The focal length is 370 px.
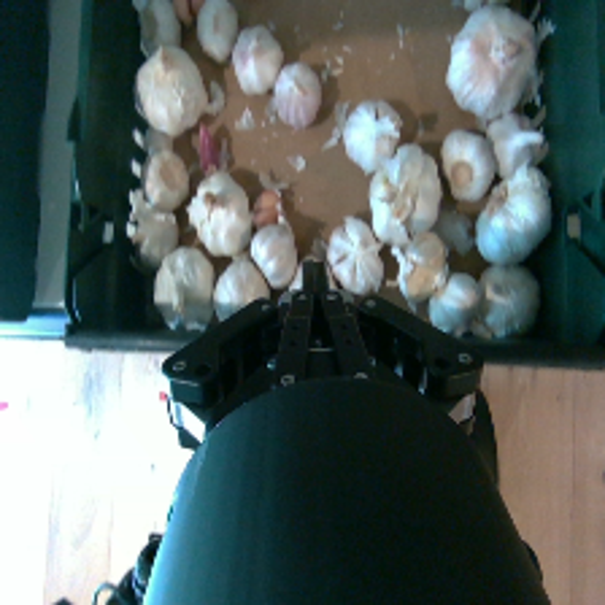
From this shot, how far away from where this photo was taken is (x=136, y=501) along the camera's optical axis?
0.85 m

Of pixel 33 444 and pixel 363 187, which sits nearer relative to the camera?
pixel 363 187

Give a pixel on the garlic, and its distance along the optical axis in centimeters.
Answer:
(357,252), 27.6 centimeters

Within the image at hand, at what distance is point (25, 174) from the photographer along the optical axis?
448 millimetres

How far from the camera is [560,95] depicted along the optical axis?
0.24m

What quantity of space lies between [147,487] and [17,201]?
580 mm

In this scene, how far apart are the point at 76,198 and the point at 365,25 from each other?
0.793 feet

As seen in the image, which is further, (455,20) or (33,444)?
(33,444)

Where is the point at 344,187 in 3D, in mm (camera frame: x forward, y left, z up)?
(299, -37, 68)

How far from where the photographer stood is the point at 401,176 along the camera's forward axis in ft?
0.83

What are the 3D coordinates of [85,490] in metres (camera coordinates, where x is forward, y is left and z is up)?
(0.872, 0.510, -0.341)

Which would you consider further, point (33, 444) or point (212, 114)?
point (33, 444)

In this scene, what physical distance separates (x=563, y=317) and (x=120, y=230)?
328 millimetres

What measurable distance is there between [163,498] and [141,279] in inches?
25.70

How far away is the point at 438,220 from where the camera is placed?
287mm

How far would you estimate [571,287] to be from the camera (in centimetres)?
23.4

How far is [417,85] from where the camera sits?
0.29m

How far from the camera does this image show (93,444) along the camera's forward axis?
2.873 feet
